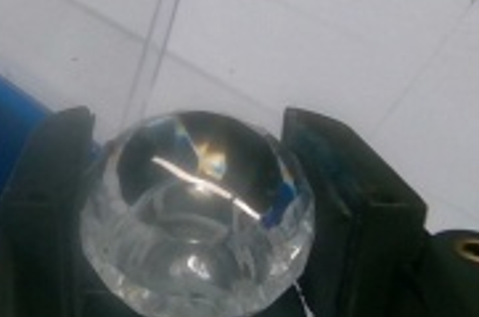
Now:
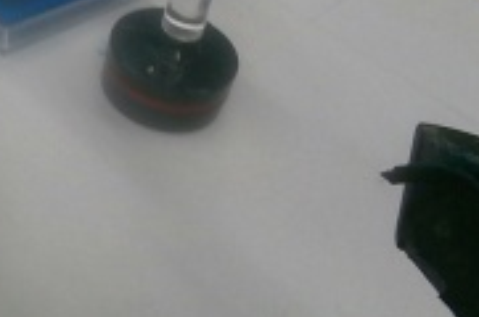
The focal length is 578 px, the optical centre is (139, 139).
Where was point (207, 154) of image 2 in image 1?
out of view
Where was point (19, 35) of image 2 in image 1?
out of view
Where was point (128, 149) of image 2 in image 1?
out of view
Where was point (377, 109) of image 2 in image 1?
hidden
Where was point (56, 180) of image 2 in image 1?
out of view
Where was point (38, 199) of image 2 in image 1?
out of view
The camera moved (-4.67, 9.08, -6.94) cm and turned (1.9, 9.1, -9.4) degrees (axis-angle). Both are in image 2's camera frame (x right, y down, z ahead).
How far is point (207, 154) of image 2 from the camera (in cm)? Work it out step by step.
Match in image 1: out of view, so can't triangulate
Depth ≈ 22.6 cm
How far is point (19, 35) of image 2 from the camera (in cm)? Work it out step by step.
Match in image 1: out of view, so can't triangulate
Depth ≈ 23.5 cm
